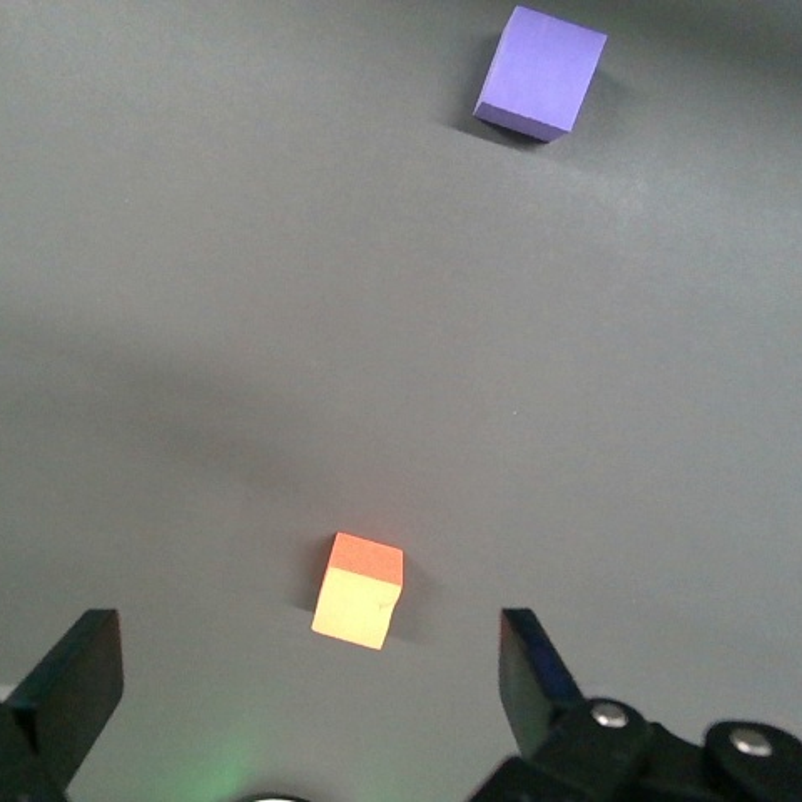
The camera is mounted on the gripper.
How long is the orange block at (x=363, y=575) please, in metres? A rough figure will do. 0.08
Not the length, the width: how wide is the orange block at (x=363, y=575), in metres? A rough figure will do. 0.06
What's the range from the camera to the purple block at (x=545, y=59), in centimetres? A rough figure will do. 41
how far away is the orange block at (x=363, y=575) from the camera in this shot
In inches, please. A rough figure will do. 20
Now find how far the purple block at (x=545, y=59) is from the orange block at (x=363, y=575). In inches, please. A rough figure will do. 15
